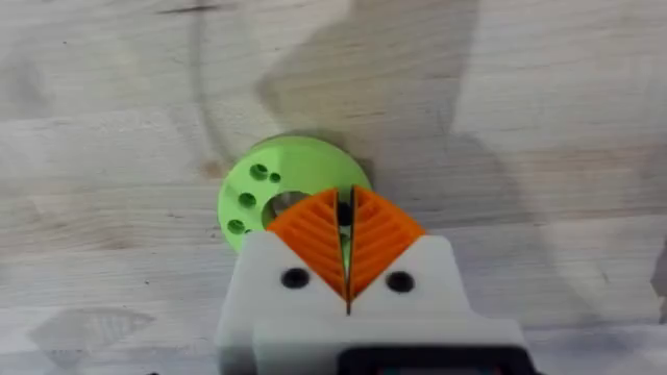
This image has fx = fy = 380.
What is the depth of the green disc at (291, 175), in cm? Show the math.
Physical size ≈ 7.5 cm
Endpoints: (218, 211), (342, 152)
Size in the image = √((342 − 218)² + (211 − 152)²) = 137 px
Distance = focal length × physical size ÷ size in the image = 380 × 7.5 ÷ 137 = 20.8 cm
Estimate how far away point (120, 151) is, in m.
0.223
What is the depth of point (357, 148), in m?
0.215
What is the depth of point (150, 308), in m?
0.274
